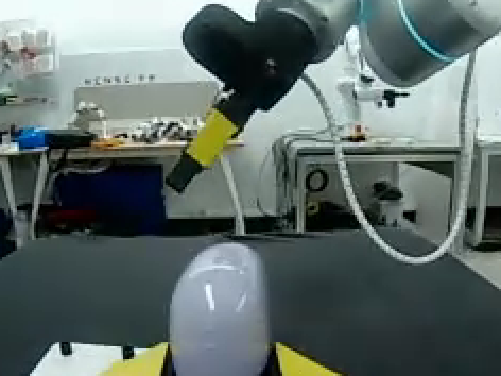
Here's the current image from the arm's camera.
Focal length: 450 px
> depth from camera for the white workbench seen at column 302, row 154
roughly 2434 millimetres
